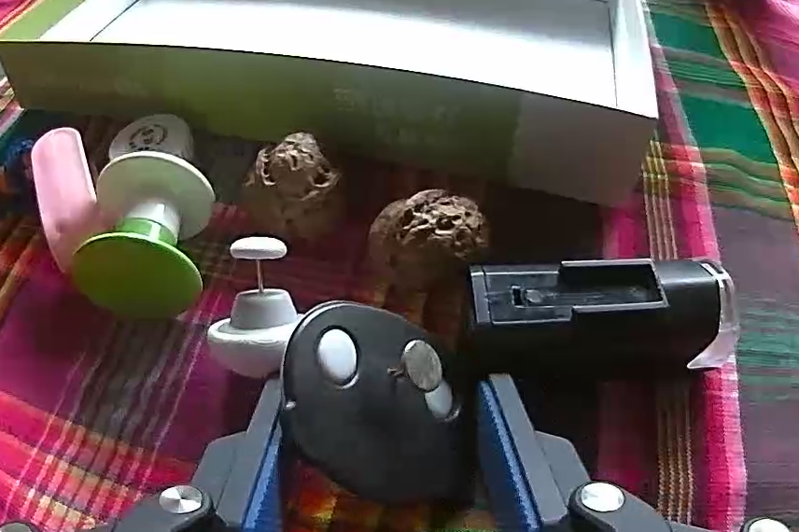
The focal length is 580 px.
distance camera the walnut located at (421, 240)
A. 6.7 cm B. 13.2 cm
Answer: B
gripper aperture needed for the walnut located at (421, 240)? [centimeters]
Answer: 2.8 cm.
